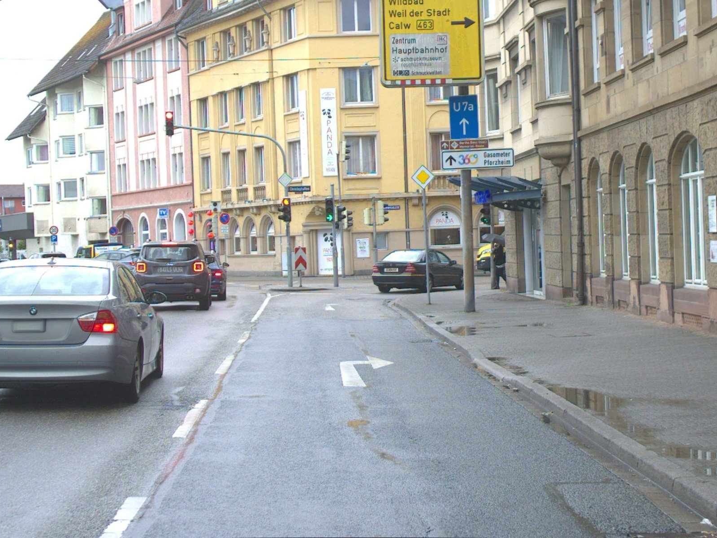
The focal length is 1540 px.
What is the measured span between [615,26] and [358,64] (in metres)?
43.5

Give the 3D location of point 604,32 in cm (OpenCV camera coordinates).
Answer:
(493, -469, 3074)

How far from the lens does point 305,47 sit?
73.6m

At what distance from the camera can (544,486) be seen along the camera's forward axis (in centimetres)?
965

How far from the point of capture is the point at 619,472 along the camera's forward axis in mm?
10588

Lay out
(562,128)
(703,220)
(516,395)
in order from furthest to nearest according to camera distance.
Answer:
1. (562,128)
2. (703,220)
3. (516,395)

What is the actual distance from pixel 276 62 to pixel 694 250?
54.2 m

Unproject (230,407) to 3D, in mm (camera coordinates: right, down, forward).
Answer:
(-1183, 1273, 14194)

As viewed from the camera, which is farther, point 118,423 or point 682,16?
point 682,16

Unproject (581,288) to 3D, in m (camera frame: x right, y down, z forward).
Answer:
(4.98, 0.43, 34.29)

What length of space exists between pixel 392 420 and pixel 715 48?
10555 millimetres

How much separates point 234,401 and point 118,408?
3.64ft

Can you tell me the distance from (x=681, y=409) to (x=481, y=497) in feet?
15.1

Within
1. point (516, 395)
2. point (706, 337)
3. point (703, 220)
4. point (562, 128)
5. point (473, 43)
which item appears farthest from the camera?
point (562, 128)

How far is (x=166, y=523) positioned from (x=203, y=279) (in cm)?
2733

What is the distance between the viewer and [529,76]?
136 ft

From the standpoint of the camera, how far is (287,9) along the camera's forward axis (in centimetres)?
7545

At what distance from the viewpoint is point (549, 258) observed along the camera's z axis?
132 feet

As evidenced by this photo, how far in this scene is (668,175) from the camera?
26.1 m

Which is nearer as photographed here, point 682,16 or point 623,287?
point 682,16

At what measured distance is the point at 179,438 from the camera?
1224cm

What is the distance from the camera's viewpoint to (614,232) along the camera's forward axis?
1210 inches

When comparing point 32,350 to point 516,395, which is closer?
point 32,350
